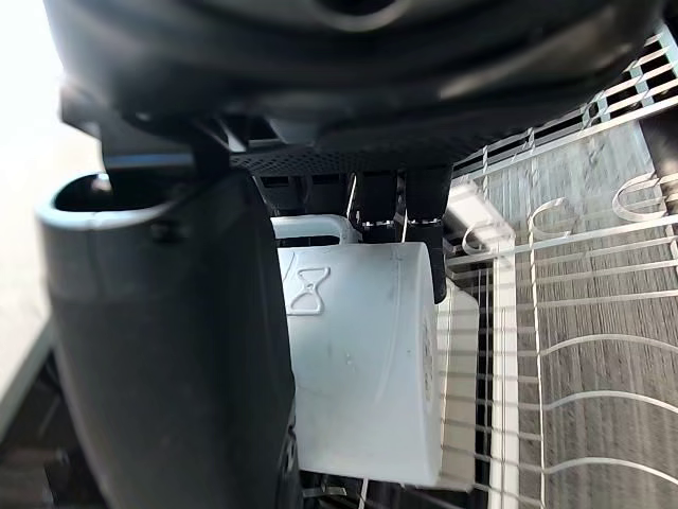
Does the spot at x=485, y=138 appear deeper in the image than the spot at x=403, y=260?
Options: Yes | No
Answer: No
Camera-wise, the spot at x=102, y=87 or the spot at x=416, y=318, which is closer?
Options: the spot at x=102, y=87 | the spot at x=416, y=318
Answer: the spot at x=102, y=87
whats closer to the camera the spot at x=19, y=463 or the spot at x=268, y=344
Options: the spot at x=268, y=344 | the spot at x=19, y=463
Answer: the spot at x=268, y=344
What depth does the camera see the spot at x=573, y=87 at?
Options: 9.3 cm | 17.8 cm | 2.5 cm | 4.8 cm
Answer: 4.8 cm
